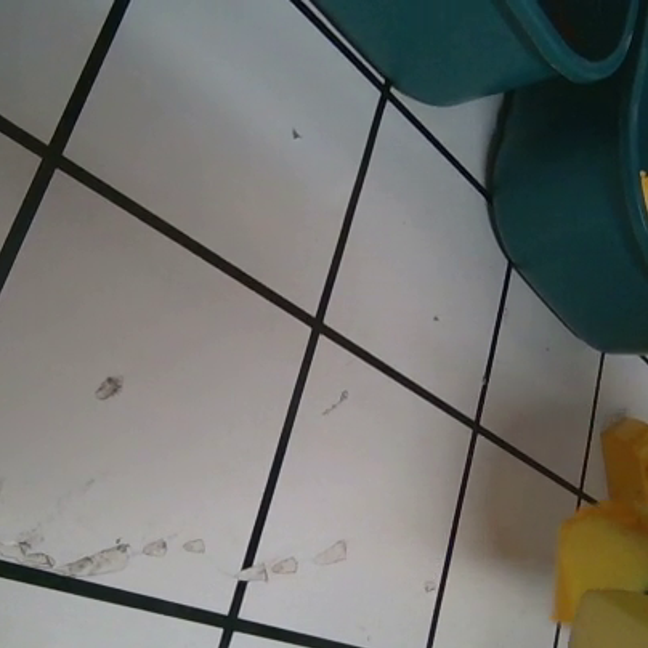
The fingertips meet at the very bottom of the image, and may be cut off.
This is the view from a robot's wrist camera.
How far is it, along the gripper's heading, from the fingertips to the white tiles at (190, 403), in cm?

about 9.5 cm

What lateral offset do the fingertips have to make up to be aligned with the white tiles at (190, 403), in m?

left by 0.020 m

